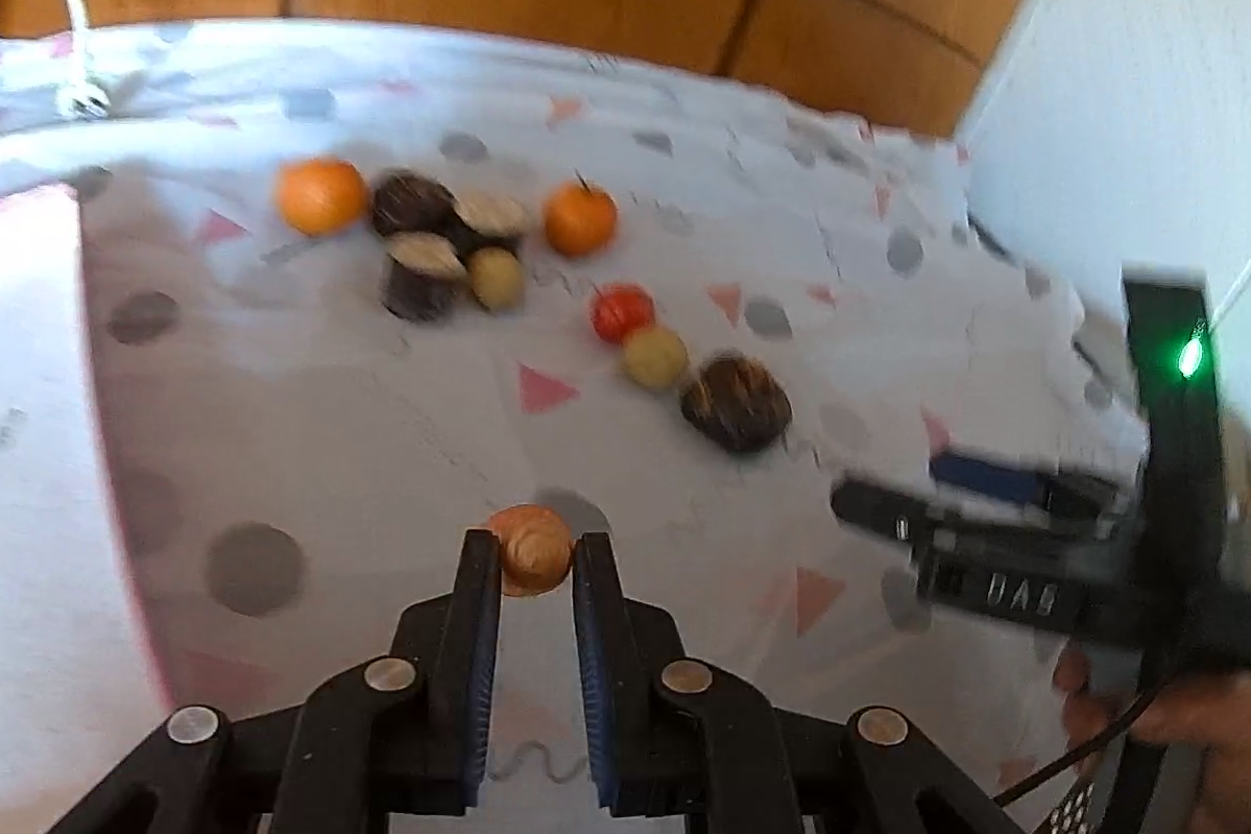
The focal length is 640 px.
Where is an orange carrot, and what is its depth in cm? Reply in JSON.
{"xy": [533, 561], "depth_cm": 11.4}
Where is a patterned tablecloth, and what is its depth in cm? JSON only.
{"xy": [351, 449], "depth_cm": 21.2}
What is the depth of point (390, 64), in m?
0.416
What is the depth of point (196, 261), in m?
0.252
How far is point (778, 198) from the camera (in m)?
0.404
